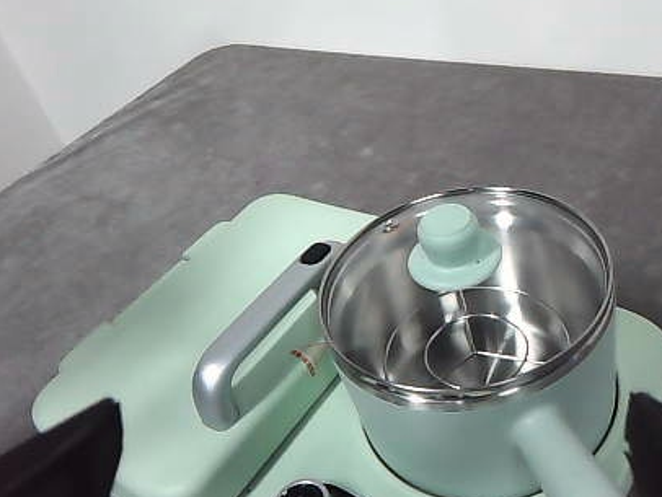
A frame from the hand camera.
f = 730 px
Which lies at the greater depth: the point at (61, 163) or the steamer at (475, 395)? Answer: The point at (61, 163).
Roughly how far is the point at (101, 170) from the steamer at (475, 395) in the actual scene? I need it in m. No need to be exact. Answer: 0.70 m.
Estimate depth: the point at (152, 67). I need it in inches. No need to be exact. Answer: 51 in.
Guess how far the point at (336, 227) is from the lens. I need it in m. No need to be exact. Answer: 0.54 m.
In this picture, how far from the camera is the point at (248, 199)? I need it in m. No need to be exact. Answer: 0.78 m.
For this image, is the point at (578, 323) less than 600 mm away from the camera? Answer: Yes.
